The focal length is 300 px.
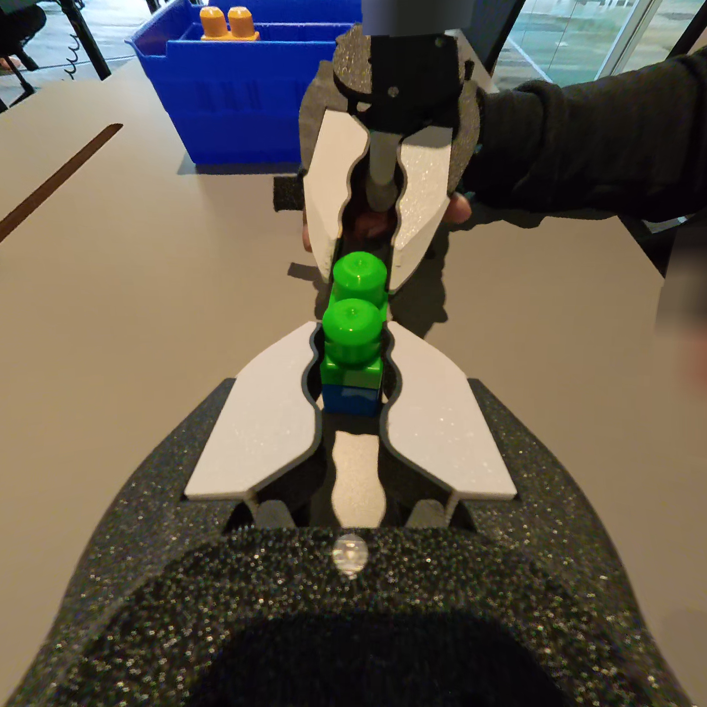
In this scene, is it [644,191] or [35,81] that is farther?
[35,81]

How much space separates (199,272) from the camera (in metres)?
0.250

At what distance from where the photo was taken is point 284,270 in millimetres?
253

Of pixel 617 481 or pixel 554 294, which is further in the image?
pixel 554 294

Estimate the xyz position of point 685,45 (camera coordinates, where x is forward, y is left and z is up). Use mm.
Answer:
(530, -593, 551)

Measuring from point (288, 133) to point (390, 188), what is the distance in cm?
19.8

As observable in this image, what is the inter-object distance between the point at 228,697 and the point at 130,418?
0.187 metres

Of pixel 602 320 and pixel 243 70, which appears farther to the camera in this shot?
pixel 243 70

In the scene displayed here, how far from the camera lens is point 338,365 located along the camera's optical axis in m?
0.138

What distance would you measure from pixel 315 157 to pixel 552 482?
0.172m

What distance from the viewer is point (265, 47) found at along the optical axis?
0.256 metres

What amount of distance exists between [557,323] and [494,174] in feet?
0.497

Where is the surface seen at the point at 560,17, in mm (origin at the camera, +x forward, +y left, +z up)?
(3301, -2309, 3743)

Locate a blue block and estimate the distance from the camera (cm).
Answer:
(351, 401), 16.5 cm

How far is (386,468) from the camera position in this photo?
0.242ft

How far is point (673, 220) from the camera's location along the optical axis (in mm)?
337

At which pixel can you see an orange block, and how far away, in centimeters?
[242,26], 33.8 centimeters

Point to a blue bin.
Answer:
(237, 115)

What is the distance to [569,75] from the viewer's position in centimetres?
274.6

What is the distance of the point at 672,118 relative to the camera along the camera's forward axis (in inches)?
10.13

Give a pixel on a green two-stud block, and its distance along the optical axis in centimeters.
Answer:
(352,367), 13.8 centimeters
